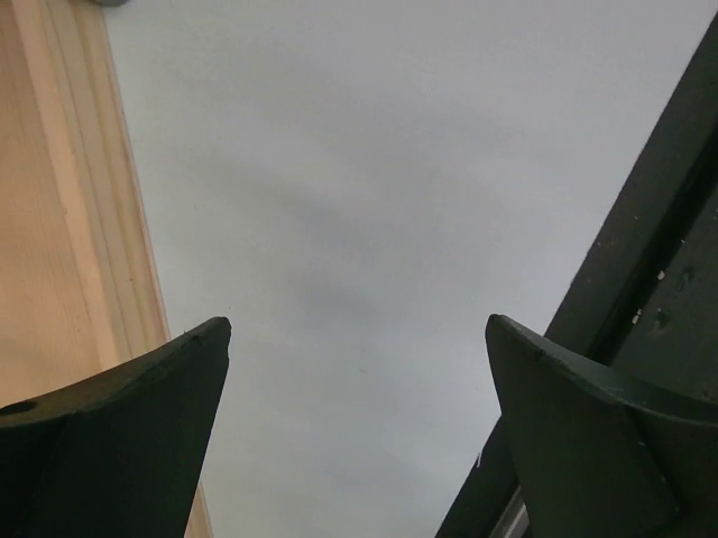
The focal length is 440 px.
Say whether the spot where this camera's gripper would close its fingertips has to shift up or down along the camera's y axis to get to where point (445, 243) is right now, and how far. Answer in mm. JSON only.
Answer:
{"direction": "up", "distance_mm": 36}

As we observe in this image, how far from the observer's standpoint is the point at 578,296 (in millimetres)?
270

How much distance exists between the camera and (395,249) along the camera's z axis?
284mm

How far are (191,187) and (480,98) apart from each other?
0.652 ft

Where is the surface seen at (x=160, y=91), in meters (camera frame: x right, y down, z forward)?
(-0.136, -0.122, 0.294)

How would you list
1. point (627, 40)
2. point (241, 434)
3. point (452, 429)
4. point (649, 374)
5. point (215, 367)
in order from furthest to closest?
point (241, 434), point (452, 429), point (649, 374), point (627, 40), point (215, 367)

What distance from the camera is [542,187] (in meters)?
0.26

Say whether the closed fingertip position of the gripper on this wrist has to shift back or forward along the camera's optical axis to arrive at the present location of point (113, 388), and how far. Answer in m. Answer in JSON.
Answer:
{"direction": "back", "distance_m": 0.063}

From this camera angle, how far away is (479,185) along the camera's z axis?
266 millimetres

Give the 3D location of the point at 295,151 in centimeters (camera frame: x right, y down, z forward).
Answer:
(-4.4, -7.8, 28.3)

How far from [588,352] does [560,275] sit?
5.5 centimetres

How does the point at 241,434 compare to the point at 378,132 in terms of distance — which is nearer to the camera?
the point at 378,132

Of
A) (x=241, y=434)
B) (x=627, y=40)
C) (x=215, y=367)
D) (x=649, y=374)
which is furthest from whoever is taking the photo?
(x=241, y=434)

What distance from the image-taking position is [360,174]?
10.95 inches

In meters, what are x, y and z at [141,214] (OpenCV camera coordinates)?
(-0.158, -0.041, 0.312)

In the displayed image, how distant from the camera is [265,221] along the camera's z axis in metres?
0.30

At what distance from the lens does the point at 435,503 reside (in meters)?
0.32

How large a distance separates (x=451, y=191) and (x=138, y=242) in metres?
0.22

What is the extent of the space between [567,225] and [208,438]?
0.23 metres

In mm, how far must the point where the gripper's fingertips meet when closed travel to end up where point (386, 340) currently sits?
152

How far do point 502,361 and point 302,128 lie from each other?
0.675 ft

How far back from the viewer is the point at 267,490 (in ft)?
1.12

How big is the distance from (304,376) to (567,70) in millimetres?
255

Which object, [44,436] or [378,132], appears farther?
[378,132]

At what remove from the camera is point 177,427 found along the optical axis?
0.350ft

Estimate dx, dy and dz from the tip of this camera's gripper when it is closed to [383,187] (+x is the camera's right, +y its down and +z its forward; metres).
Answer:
(0.015, -0.071, 0.128)

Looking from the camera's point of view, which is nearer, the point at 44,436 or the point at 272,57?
the point at 44,436
